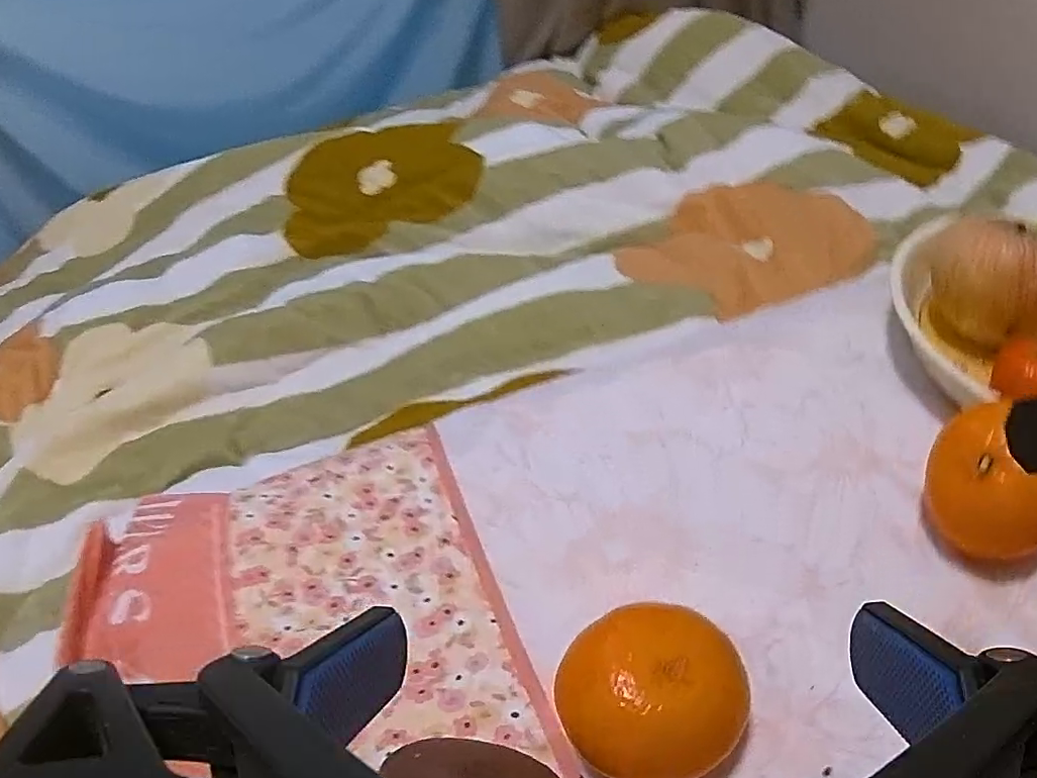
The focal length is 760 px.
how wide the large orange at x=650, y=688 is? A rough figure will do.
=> 56 millimeters.
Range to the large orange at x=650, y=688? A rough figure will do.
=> 206 millimeters.
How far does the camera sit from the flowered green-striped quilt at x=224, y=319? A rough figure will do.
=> 703 millimeters.
